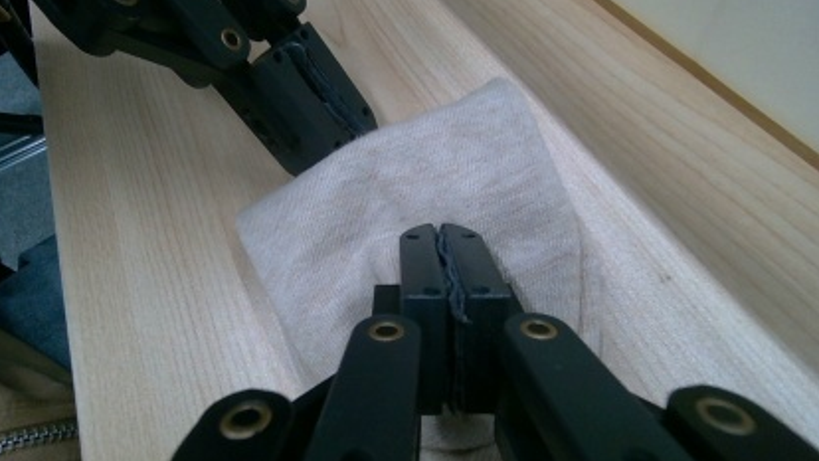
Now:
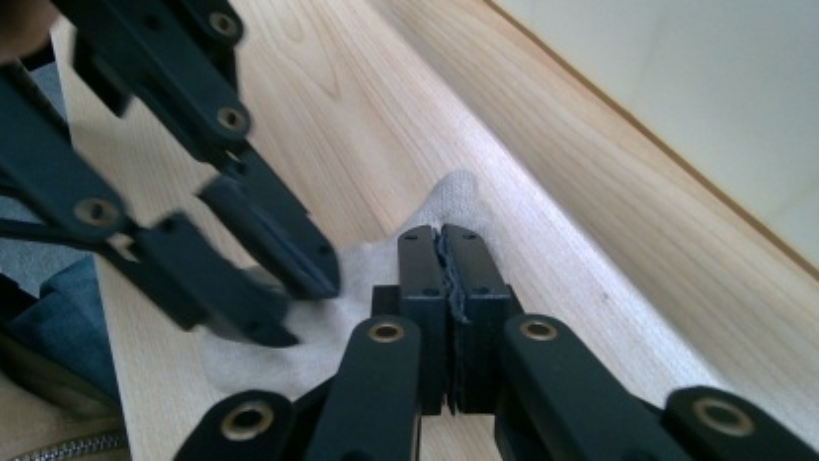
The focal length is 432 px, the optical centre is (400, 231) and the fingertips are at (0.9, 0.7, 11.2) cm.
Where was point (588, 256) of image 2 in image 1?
[644, 229]
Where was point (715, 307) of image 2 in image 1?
[807, 292]
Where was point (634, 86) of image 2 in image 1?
[701, 31]
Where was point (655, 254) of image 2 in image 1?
[728, 227]
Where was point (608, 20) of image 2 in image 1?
out of view
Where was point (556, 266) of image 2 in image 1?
[605, 240]
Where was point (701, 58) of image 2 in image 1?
out of view
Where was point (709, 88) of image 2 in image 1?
out of view
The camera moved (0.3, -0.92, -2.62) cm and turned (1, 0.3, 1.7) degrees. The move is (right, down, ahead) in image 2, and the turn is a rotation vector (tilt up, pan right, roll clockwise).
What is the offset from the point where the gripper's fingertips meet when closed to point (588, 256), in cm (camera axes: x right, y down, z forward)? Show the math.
Match in image 1: (644, 229)
Lens distortion: small
Without the rotation = (644, 229) rotated by (-1, -0.3, -1.7) degrees = (641, 229)
Shift in x = 641 − 588 = 53 px
Pixels from centre = 641 − 400 = 241 px
Depth = (focal length × move right − pixels from centre × move ahead) / shift = (432 × 0.3 − 241 × (-2.62)) / 53 = (129.6 − (-631.42)) / 53 = 761.02 / 53 = 14.4 cm
Right of the camera = (x − centre x) × depth / focal length = (588 − 400) × 14.4 / 432 = 6.3 cm
Down from the camera = (y − centre y) × depth / focal length = (256 − 231) × 14.4 / 432 = 0.8 cm
Offset = (right, down, depth) − fingertips = (6.3, 0.8, 14.4) − (0.9, 0.7, 11.2) = (5.4, 0.1, 3.2) cm
Is that point where the fingertips would close? no
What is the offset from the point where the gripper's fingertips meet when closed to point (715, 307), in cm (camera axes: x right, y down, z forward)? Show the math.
Match in image 1: (807, 292)
Lens distortion: small
Without the rotation = (807, 292) rotated by (-1, -0.3, -1.7) degrees = (805, 287)
Shift in x = 805 − 715 = 90 px
Pixels from centre = 805 − 400 = 405 px
Depth = (focal length × move right − pixels from centre × move ahead) / shift = (432 × 0.3 − 405 × (-2.62)) / 90 = (129.6 − (-1061.1)) / 90 = 1190.7 / 90 = 13.2 cm
Right of the camera = (x − centre x) × depth / focal length = (715 − 400) × 13.2 / 432 = 9.6 cm
Down from the camera = (y − centre y) × depth / focal length = (307 − 231) × 13.2 / 432 = 2.3 cm
Offset = (right, down, depth) − fingertips = (9.6, 2.3, 13.2) − (0.9, 0.7, 11.2) = (8.7, 1.6, 2.0) cm
Is that point where the fingertips would close? no
